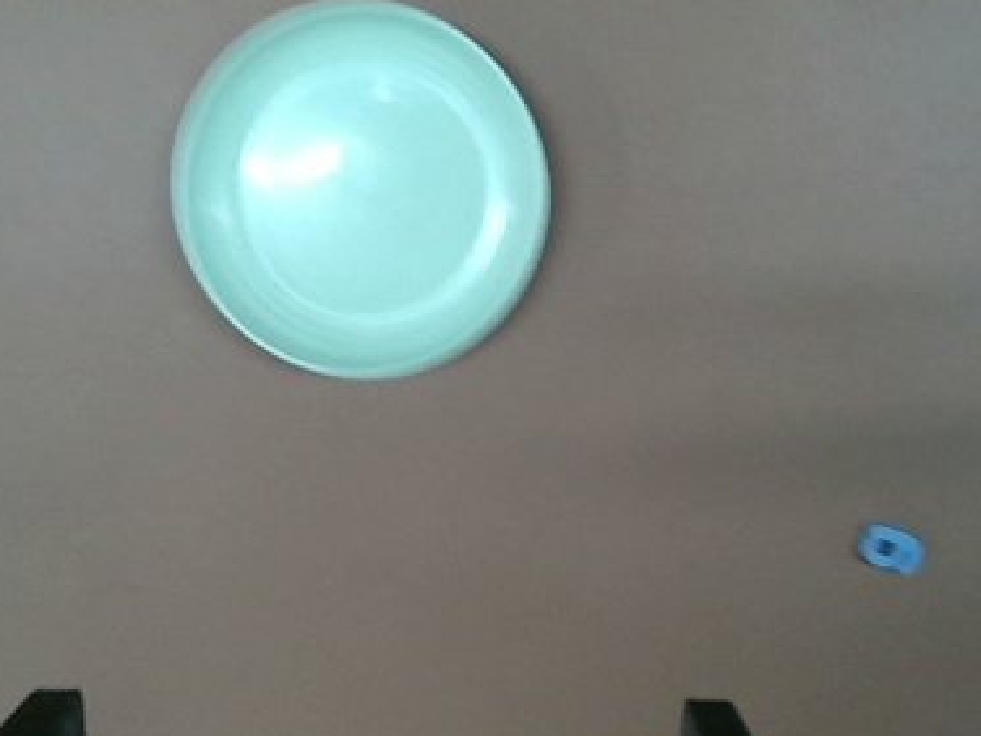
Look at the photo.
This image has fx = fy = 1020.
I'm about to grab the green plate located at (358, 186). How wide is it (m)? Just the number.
0.206
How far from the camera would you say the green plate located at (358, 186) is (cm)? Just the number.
56.6
